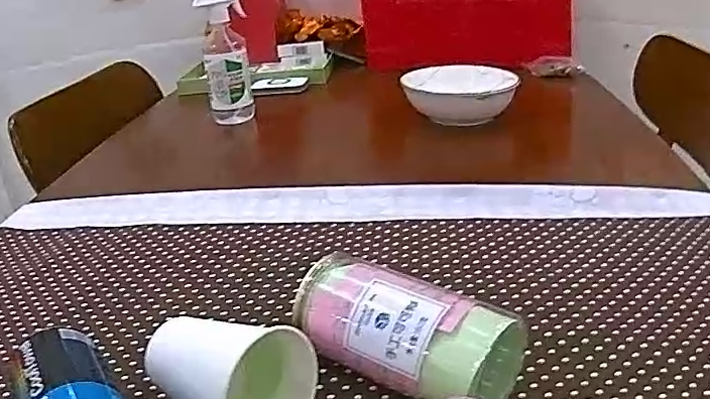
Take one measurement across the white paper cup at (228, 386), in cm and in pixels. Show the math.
True size ≈ 9.8 cm
Endpoints: (152, 379), (314, 394)
Size in the image = √((314 - 152)² + (394 - 379)²) = 163 px
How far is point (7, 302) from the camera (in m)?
0.55
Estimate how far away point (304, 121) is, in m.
0.91
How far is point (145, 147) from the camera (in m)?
0.90
